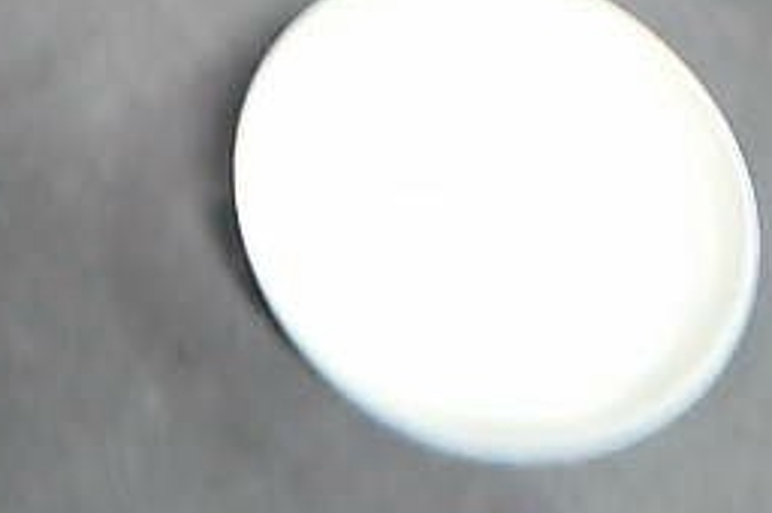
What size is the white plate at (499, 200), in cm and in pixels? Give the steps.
Real size ≈ 20.2 cm
Opposite edges: (300, 15), (688, 404)
Size in the image = √((688 - 300)² + (404 - 15)²) = 549 px
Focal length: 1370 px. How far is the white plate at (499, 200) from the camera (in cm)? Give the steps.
Distance from the camera = focal length × real size / size in the image = 1370 × 20.2 / 549 = 50.4 cm
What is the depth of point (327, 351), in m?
0.49
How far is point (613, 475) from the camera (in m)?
0.51
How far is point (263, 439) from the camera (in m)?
0.49
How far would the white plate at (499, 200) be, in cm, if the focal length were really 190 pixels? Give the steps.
Distance from the camera = focal length × real size / size in the image = 190 × 20.2 / 549 = 7.0 cm
